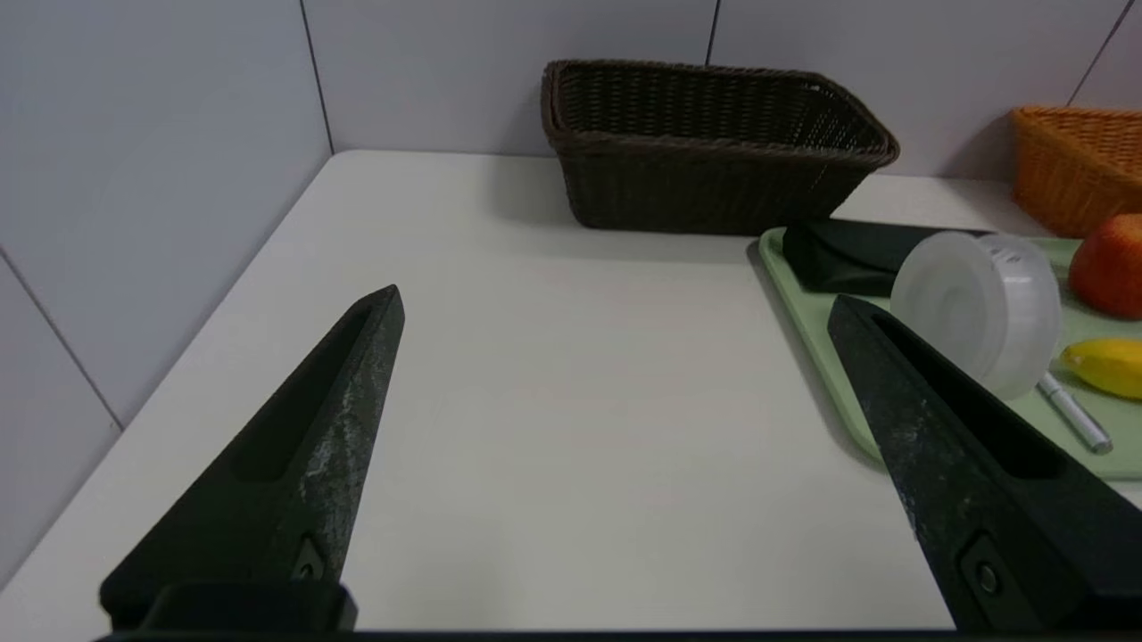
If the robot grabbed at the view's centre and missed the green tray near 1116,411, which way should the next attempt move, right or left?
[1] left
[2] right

2

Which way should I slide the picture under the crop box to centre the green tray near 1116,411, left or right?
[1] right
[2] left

2

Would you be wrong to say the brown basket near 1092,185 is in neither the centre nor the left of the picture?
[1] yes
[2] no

2

